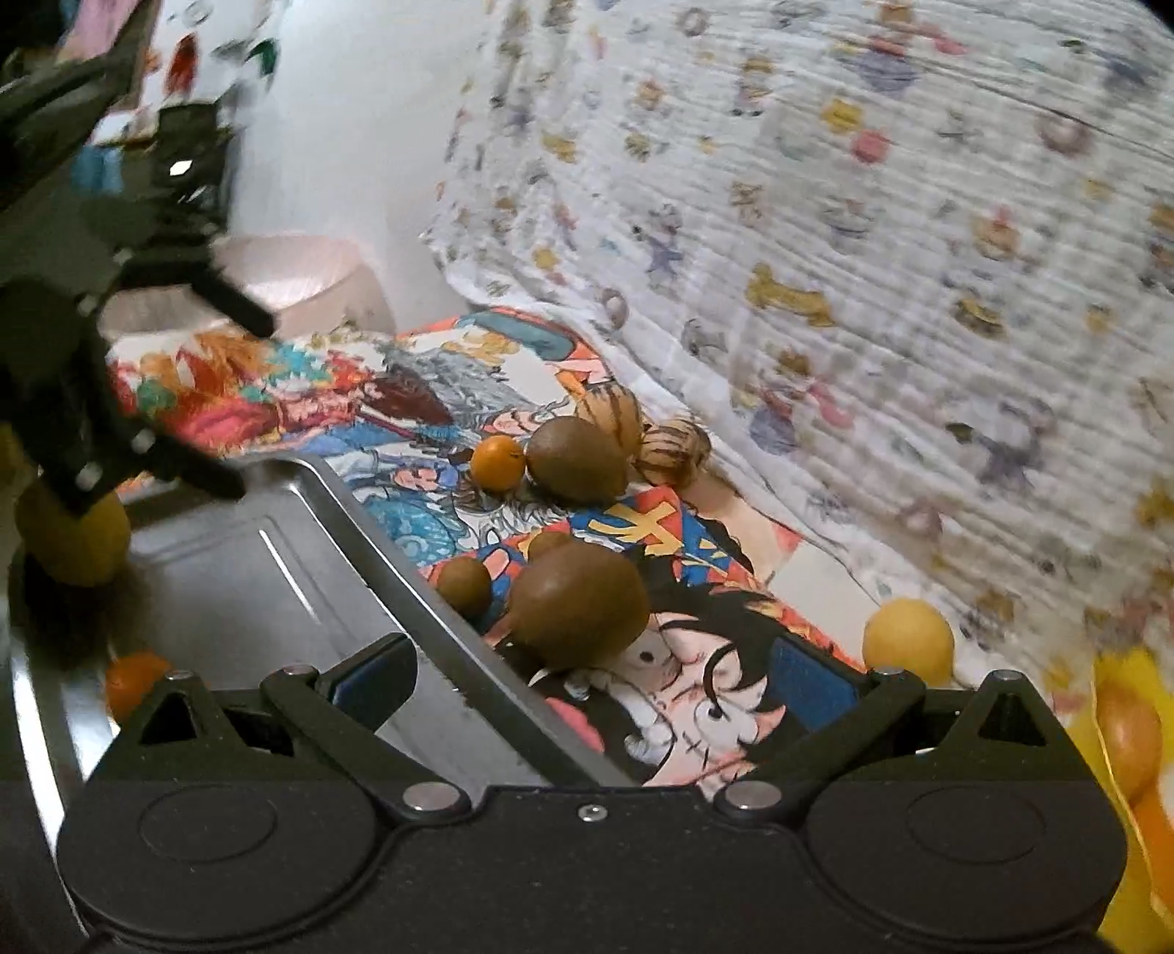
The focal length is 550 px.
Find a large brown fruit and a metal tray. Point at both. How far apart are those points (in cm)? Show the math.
Large brown fruit: pixel (577, 604), depth ≈ 23.1 cm
Metal tray: pixel (266, 581), depth ≈ 23.2 cm
Gap in the image plane ≈ 15.2 cm
Depth gap = 23.2 - 23.1 = 0.1 cm
Straight-line distance = sqrt(gap in the image plane^2 + depth gap^2) = sqrt(15.2^2 + 0.1^2) = 15.2 cm
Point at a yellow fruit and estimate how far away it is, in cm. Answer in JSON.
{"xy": [907, 634], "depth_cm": 27.0}
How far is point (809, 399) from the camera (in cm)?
36.1
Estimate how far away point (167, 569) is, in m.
0.213
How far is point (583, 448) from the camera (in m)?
0.334
